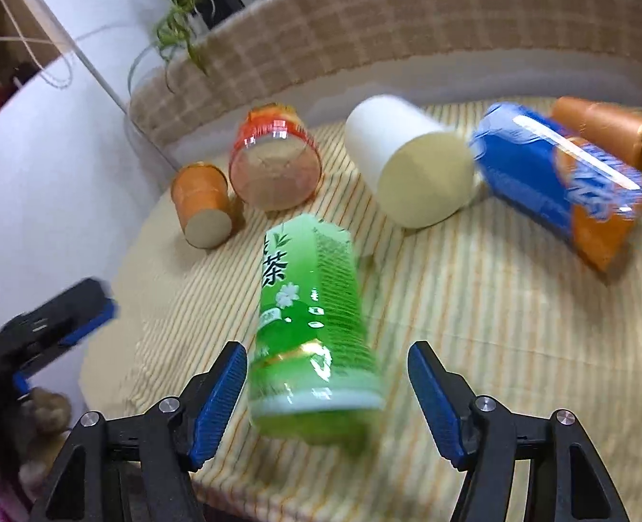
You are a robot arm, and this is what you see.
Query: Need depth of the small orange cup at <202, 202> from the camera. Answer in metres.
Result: It's 0.277 metres away.
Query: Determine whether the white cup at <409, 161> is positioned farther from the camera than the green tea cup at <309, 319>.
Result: Yes.
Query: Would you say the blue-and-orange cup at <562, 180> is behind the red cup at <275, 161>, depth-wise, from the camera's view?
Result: No.
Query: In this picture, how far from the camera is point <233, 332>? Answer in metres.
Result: 0.228 metres from the camera.
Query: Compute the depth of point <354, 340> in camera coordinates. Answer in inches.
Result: The camera is 5.2 inches from point <354, 340>.
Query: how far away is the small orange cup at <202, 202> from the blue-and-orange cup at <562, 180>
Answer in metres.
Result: It comes to 0.300 metres.
